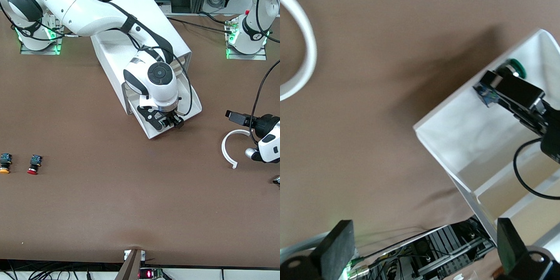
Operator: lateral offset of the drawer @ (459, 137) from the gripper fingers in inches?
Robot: right: 1.7 in
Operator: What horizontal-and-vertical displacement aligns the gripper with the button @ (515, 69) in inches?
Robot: right: 4.7 in; up: 5.5 in
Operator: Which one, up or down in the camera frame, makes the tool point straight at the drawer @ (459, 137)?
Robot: up
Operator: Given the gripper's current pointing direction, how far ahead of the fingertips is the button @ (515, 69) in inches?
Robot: 8.5 in
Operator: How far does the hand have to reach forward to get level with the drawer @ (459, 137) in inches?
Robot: 11.8 in
